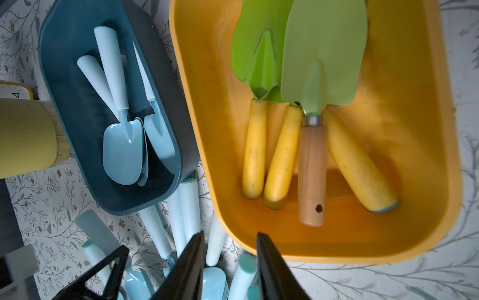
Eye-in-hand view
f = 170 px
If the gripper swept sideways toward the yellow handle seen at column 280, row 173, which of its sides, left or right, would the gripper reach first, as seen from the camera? left
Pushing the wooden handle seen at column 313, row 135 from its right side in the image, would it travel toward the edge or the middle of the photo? the middle
